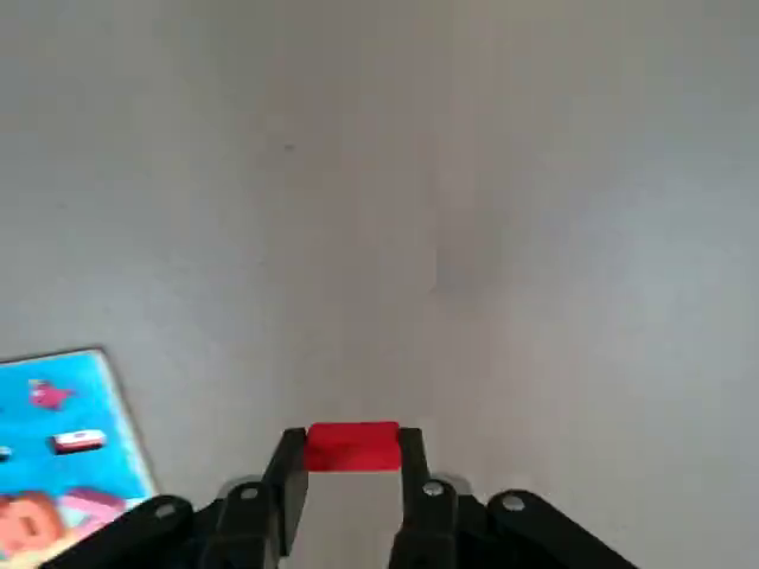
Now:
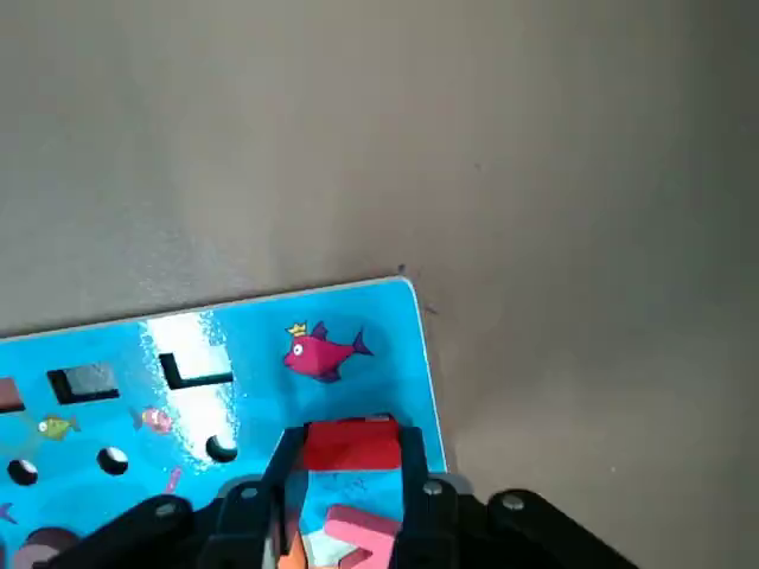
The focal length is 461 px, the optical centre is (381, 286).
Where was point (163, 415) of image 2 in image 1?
out of view
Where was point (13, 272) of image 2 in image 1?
out of view
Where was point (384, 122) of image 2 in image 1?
[69, 265]
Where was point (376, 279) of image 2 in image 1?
[79, 351]
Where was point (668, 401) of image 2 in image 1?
[260, 420]
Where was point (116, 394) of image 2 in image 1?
out of view
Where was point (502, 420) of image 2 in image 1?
[168, 432]
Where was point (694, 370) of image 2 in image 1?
[270, 402]
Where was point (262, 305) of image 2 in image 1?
[13, 367]
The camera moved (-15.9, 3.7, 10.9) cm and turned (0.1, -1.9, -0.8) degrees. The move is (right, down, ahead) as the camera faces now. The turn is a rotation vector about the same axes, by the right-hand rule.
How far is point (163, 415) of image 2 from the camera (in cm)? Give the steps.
In image 1: out of view, so can't triangulate
Estimated depth ≈ 16.8 cm
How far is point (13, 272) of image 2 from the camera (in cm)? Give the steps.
In image 1: out of view, so can't triangulate
Estimated depth ≈ 16.3 cm
